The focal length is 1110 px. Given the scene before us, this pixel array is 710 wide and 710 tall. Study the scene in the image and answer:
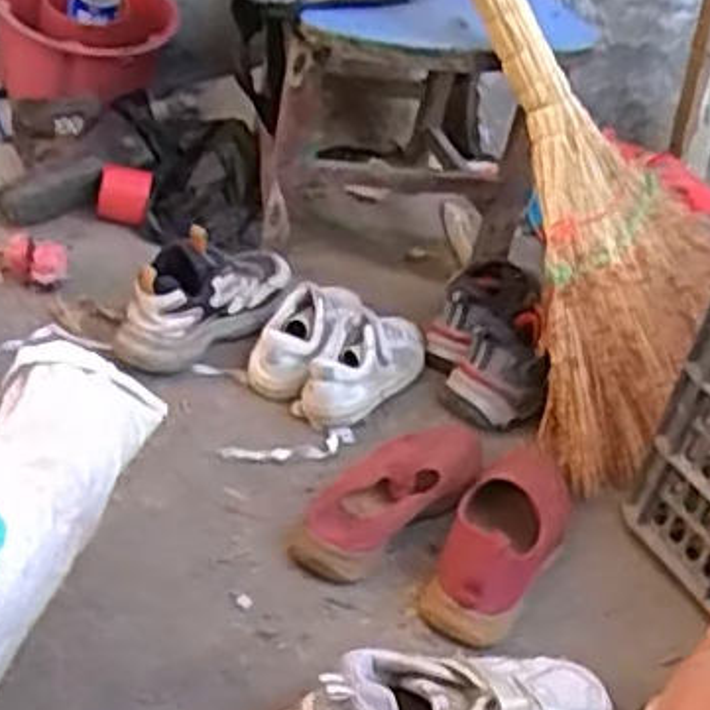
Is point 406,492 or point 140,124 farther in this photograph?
point 140,124

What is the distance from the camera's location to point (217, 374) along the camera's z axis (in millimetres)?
1121

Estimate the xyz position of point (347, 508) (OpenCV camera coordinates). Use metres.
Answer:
(-0.008, 0.131, 0.947)

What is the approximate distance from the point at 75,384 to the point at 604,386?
574mm

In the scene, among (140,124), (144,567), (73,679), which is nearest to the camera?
(73,679)

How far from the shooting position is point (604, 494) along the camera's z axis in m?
1.059

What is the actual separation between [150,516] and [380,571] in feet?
0.667

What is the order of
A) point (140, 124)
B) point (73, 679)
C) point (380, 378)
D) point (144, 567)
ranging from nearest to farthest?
point (73, 679) → point (144, 567) → point (380, 378) → point (140, 124)

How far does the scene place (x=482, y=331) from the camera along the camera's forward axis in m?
1.109

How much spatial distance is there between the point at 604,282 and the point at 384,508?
1.140ft

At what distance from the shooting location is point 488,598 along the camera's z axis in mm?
875

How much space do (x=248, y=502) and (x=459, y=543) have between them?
0.618ft

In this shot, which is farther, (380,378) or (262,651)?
(380,378)

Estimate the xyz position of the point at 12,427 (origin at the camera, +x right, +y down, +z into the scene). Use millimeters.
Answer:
(-197, 42, 624)

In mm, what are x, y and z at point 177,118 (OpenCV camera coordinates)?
(-249, -328, 1558)

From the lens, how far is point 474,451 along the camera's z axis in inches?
39.69

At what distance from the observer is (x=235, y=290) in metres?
1.152

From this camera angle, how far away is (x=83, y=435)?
2.108 feet

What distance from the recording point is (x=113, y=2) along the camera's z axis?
1405 mm

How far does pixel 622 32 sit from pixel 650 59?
6.7 cm

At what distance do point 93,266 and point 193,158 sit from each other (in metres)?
0.202

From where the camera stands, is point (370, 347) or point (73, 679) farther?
point (370, 347)

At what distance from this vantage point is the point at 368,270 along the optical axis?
139.9 centimetres
